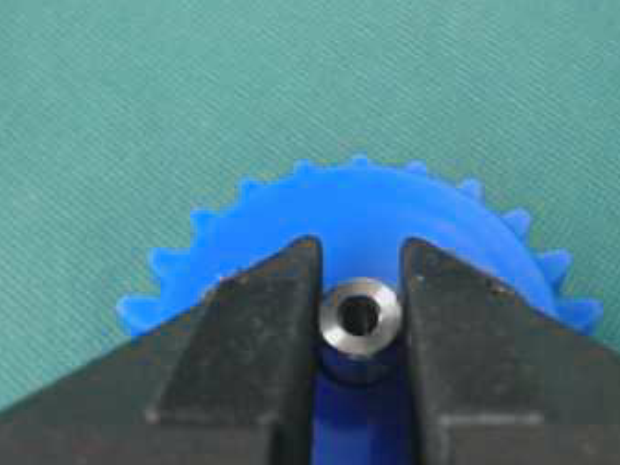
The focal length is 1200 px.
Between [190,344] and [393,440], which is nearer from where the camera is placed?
[190,344]

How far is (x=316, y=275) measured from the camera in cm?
14.1

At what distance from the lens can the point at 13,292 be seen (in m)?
0.22

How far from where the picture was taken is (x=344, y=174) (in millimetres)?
182

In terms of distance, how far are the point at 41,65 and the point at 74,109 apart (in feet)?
0.04

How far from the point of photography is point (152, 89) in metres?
0.24

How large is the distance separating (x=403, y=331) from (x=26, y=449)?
0.07 meters

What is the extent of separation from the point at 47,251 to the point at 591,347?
13.7 cm

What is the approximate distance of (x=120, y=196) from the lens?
232mm

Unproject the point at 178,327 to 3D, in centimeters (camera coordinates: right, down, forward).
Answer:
(-1.3, 0.9, 11.8)

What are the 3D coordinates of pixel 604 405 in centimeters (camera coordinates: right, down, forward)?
(2.4, 1.4, 9.8)

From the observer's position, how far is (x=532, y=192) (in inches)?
9.00

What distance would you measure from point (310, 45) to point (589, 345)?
145 mm

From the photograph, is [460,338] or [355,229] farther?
[355,229]

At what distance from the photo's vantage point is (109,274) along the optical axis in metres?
0.22

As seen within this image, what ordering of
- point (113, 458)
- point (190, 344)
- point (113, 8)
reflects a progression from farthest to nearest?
1. point (113, 8)
2. point (190, 344)
3. point (113, 458)

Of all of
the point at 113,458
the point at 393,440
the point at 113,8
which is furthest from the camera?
the point at 113,8

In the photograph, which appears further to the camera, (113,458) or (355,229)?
(355,229)

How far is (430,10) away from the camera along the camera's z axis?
9.83 inches

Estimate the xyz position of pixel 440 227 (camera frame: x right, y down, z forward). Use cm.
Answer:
(1.9, -0.1, 17.7)

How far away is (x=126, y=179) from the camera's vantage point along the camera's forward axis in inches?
9.18

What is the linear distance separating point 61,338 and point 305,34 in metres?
0.08
